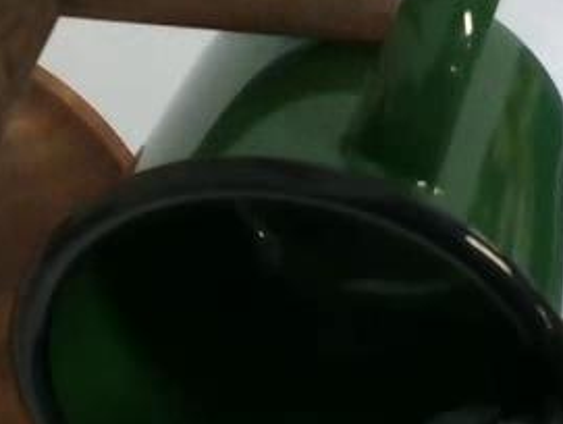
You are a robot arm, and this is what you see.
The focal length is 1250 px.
Depth to pixel (406, 146), please.
A. 6.7 inches B. 3.7 inches C. 2.0 inches D. 1.1 inches
=> A
Depth to pixel (115, 34), please.
A. 14.8 inches B. 114.8 inches C. 29.3 inches D. 58.0 inches
=> A
Depth to pixel (483, 420), please.
A. 6.3 inches B. 2.5 inches C. 4.0 inches
=> A
Depth to pixel (406, 115), please.
A. 6.8 inches B. 4.2 inches
=> A
Depth to pixel (165, 404), please.
A. 1.0 inches B. 2.0 inches C. 8.9 inches D. 4.3 inches
=> C
Depth to pixel (310, 366), please.
A. 4.5 inches B. 9.3 inches
=> B
Estimate the camera's range to pixel (92, 393).
A. 29.7 inches B. 8.4 inches C. 12.8 inches D. 19.5 inches
=> B
In the actual world, pixel (483, 420) is how far from pixel (92, 393)?
A. 1.6 inches B. 3.1 inches
=> B
